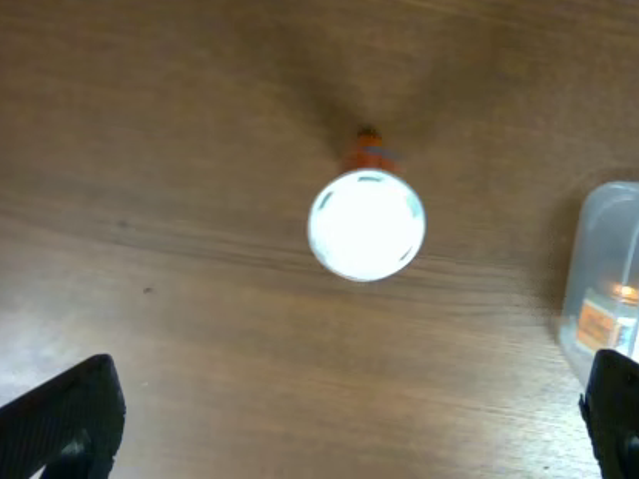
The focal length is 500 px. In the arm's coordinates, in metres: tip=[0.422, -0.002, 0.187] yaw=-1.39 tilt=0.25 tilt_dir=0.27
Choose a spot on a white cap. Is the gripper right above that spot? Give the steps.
White cap: pixel (365, 214)
Going straight down, the gripper lands at: (359, 274)
Offset right in the picture ~ 0.001 m
Offset up in the picture ~ 0.018 m
Picture right, in the arm's axes = (cos(yaw), sin(yaw)) = (cos(-1.39), sin(-1.39)) = (0.180, -0.984)
Picture up, in the arm's axes = (-sin(yaw), cos(yaw)) = (0.984, 0.180)
Move = offset right * picture right + offset up * picture up = 0.001 * (0.180, -0.984) + 0.018 * (0.984, 0.180) = (0.018, 0.002) m
Goal = tip + move = (0.422, -0.002) + (0.018, 0.002) = (0.440, 0.000) m
Length of the move = sqrt(0.018**2 + 0.002**2) = 0.018 m
Lined up (within 0.02 m)? 0.018 < 0.02, so yes
